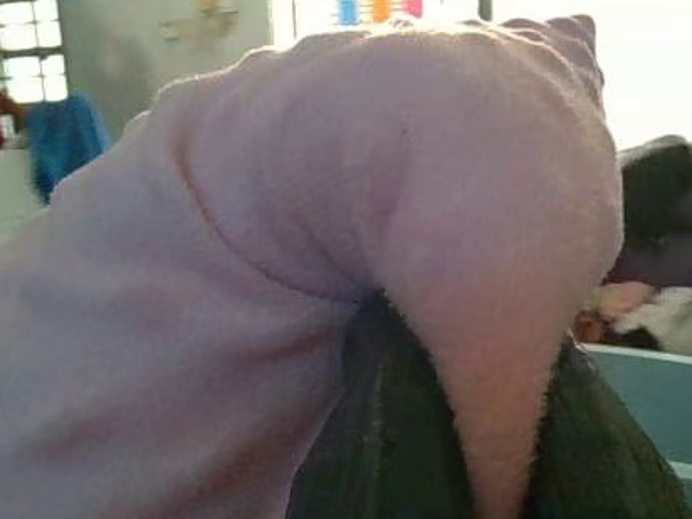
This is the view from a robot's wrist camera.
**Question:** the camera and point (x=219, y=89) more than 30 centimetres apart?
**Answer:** Nope.

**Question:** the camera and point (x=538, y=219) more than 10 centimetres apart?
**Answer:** Nope.

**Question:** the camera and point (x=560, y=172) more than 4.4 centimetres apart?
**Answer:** Yep.

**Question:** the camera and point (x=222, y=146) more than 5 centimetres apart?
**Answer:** Yep.

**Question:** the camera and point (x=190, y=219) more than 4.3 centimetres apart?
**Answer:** Yep.

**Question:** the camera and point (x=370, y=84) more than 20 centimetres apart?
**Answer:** Nope.

